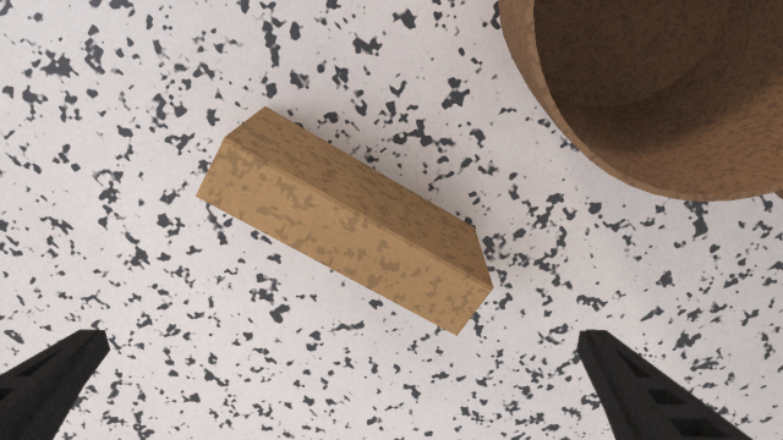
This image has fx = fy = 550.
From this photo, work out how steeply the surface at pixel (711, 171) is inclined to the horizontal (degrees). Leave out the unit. 86
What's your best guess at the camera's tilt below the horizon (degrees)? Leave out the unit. 68
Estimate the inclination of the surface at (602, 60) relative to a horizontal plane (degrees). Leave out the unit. 0
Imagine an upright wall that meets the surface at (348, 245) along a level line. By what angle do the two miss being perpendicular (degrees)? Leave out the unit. 0
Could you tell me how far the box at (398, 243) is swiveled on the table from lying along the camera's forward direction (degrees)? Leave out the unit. 62
